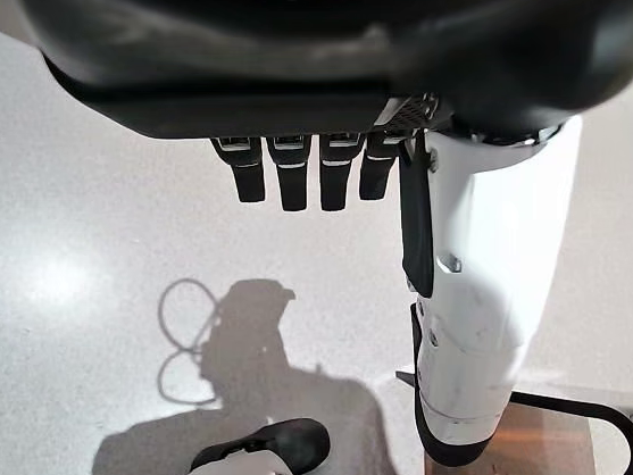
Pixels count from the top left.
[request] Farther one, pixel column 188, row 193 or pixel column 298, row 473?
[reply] Pixel column 188, row 193 is the more distant one.
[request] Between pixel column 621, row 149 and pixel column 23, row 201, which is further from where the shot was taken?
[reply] Pixel column 621, row 149 is further away.
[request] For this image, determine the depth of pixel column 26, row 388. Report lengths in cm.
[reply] Somewhere near 49cm.
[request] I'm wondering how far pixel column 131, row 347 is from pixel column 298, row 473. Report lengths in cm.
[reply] I get 29cm.
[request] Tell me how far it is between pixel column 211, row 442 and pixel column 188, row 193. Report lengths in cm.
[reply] ~40cm
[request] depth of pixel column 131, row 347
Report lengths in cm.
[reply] Its depth is about 53cm.
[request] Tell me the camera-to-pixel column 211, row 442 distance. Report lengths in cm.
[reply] Looks like 51cm.
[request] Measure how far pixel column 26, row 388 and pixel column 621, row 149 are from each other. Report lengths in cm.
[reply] They're about 135cm apart.
